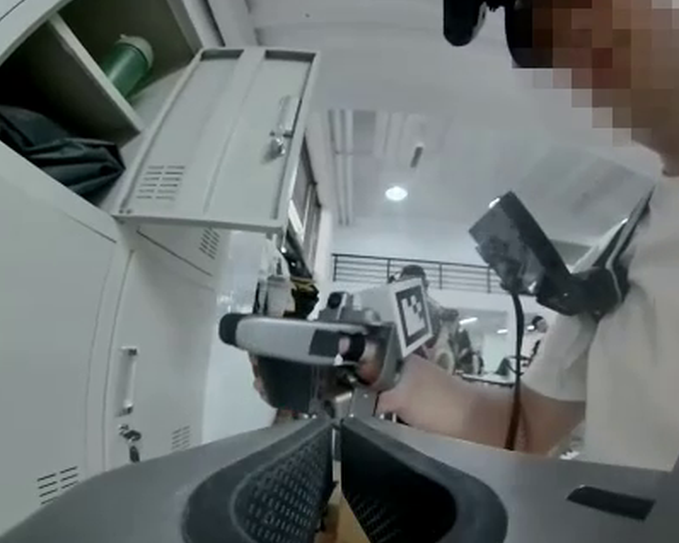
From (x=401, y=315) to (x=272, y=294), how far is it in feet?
4.471

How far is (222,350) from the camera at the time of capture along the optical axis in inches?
24.73

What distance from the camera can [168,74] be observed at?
16.95 inches

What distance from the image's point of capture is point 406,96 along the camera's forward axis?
1399 mm

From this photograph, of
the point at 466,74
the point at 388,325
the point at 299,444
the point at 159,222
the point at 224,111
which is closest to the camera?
the point at 299,444

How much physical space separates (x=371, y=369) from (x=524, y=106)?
6.470 ft

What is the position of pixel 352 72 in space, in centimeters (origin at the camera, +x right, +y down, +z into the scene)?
(8.1, -118.8, 134.9)

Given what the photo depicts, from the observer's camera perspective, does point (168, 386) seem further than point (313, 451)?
Yes

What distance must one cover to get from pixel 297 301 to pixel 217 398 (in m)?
1.138

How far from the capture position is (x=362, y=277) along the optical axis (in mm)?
6404

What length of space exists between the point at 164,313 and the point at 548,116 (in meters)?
2.211

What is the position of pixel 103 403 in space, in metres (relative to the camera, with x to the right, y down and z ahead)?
(-0.339, 0.183, 0.260)

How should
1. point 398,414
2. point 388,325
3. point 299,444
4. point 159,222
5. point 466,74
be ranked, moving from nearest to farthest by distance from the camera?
point 299,444 < point 388,325 < point 398,414 < point 159,222 < point 466,74

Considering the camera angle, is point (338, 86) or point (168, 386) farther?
point (338, 86)

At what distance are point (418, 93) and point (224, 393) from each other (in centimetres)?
179.3

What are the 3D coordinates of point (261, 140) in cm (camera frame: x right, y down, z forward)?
(-11.9, -20.6, 37.4)

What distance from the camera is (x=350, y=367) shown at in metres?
0.212

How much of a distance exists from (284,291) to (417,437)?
4.945 ft

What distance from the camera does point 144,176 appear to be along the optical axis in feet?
1.110

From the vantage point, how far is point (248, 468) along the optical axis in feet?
0.195

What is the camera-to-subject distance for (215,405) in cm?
58.5

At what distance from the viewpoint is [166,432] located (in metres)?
0.395
